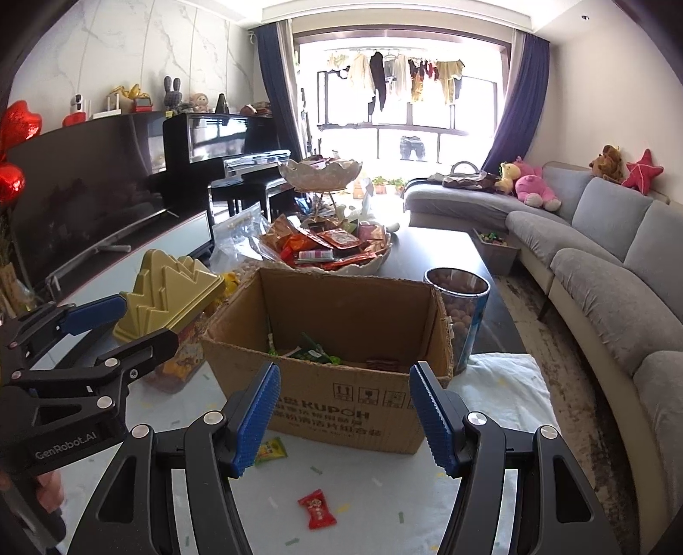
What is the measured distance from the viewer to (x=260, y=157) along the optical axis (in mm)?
1869

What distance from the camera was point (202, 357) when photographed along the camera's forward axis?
383 mm

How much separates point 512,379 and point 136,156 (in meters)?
2.092

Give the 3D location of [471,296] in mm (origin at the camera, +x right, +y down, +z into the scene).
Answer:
(162, 22, 302)

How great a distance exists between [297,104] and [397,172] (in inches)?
80.53

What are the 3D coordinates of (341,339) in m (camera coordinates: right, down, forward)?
(0.000, 0.089, 0.371)

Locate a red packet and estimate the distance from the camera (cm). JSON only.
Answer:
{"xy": [317, 508], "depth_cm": 18.9}

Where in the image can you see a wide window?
(410, 114)

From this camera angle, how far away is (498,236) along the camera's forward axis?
162.0 cm

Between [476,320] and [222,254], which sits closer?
[476,320]

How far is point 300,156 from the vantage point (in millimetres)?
2489

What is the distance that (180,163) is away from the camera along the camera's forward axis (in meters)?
1.457

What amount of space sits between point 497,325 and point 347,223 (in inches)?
16.50

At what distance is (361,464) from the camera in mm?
247

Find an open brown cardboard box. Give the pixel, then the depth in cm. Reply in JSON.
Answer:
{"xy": [341, 342], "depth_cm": 37.4}

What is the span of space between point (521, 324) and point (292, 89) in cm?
279.7

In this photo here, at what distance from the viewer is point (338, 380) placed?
7.88 inches

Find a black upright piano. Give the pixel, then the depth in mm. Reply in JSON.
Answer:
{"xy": [225, 144], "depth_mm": 1824}

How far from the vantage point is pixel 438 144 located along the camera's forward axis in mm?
3506

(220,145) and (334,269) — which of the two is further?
(220,145)
